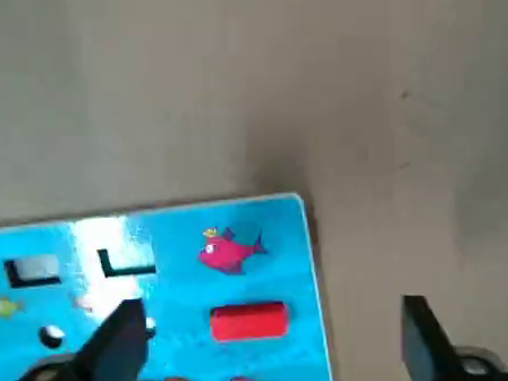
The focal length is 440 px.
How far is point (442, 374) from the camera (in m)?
0.094
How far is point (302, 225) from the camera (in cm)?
18.2
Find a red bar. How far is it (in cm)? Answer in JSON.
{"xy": [247, 320], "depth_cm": 18.5}
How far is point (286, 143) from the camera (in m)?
0.180
